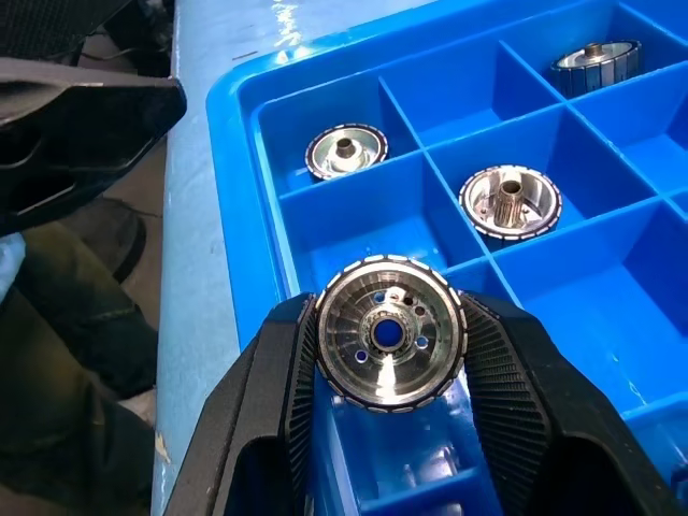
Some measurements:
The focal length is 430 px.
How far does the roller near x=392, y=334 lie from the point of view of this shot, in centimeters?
Approximately 9.8 centimeters.
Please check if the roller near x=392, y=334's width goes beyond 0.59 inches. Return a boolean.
true
